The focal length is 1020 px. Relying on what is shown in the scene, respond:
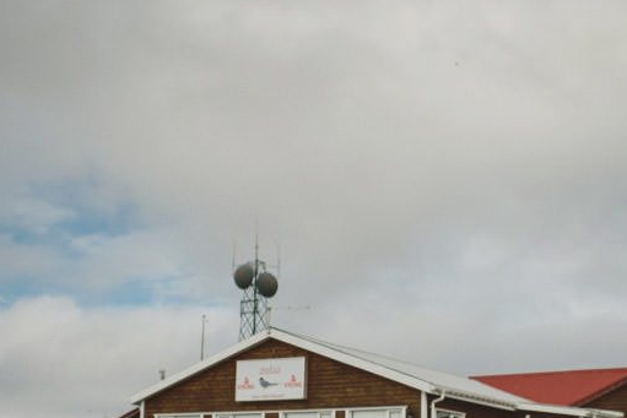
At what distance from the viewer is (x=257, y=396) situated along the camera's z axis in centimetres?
2566

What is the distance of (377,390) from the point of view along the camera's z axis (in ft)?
78.2

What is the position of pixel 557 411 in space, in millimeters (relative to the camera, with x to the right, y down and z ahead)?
(6443, 5351, 26308)

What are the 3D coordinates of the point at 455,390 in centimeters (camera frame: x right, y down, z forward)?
(334, 428, 2356)

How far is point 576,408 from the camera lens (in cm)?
2678

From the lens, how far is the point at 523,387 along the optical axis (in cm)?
3523

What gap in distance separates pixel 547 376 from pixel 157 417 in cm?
1512

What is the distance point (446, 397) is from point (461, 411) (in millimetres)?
1317

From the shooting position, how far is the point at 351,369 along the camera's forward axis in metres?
24.4

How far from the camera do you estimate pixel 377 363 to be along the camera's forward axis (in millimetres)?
24366

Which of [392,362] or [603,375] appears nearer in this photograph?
[392,362]

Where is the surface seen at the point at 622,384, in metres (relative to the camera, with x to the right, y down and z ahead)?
(9.25, 5.26, 29.79)

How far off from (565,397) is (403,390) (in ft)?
38.6

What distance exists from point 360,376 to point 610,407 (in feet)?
32.4

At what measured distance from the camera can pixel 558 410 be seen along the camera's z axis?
26.2 m

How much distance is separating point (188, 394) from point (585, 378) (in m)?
15.1

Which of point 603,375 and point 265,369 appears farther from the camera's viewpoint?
point 603,375

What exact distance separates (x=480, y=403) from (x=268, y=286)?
17.5 metres

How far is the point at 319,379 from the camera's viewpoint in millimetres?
24886

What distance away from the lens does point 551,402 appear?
3280 centimetres
